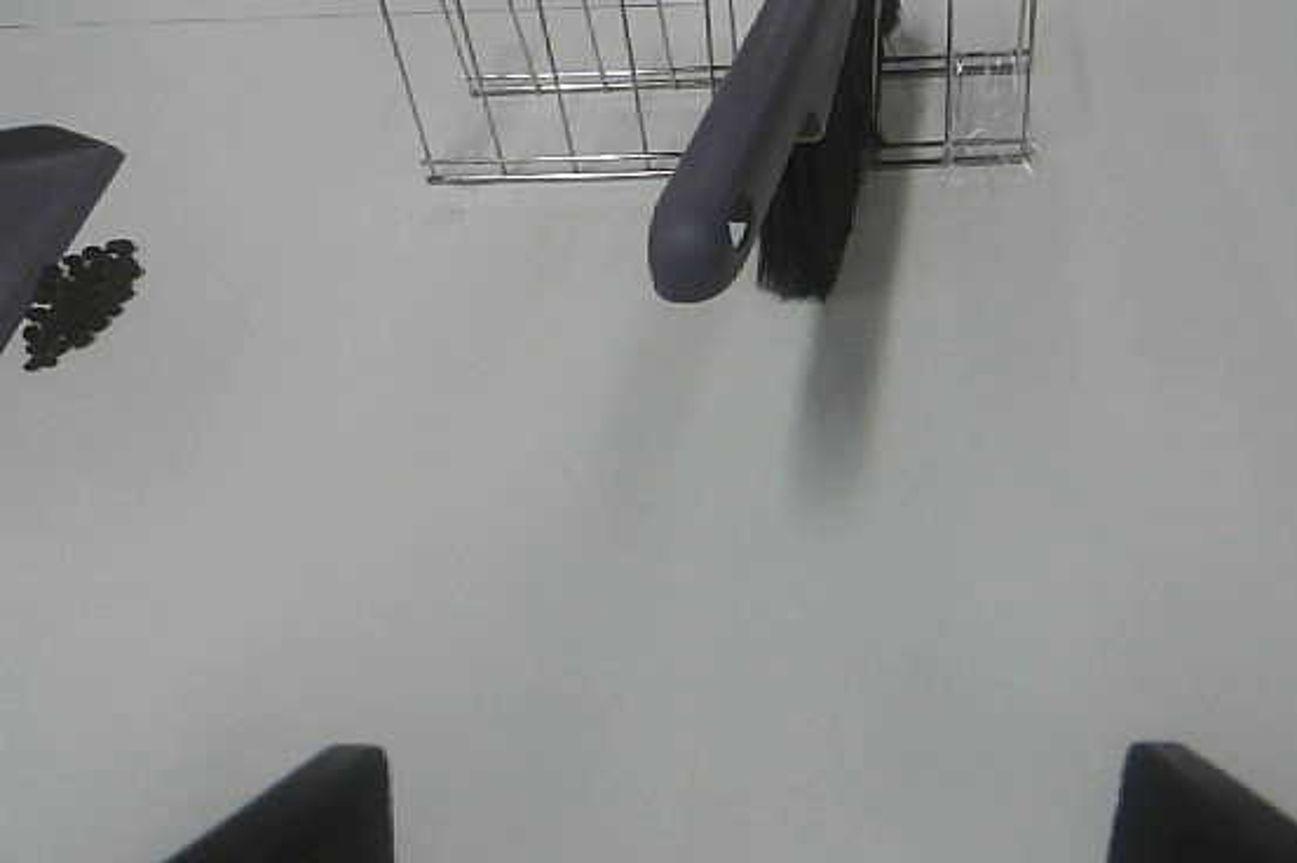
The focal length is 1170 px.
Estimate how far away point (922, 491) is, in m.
0.437
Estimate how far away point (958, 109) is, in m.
0.593
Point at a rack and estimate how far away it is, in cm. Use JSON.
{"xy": [540, 92], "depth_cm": 63.1}
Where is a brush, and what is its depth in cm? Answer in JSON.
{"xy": [751, 141], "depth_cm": 35.4}
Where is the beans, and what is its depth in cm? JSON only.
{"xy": [73, 294], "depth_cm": 55.1}
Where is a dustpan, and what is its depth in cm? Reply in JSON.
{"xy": [36, 174], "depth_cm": 61.4}
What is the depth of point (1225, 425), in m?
0.446
